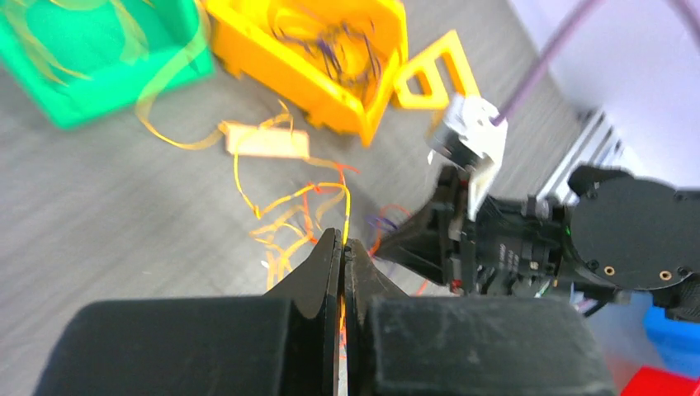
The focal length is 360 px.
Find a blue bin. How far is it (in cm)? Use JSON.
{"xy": [674, 336], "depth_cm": 54.8}
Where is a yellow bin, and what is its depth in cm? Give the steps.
Position in the image: (322, 49)
Edges: (230, 73), (395, 73)
Size in the image = 395 - 230 = 165 px
Physical size ≈ 16.3 cm
Distance from the camera = focal length * physical size / size in the image = 360 * 16.3 / 165 = 35.6 cm
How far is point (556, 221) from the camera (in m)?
0.252
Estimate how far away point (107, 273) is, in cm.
27.7
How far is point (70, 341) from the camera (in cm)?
3.2
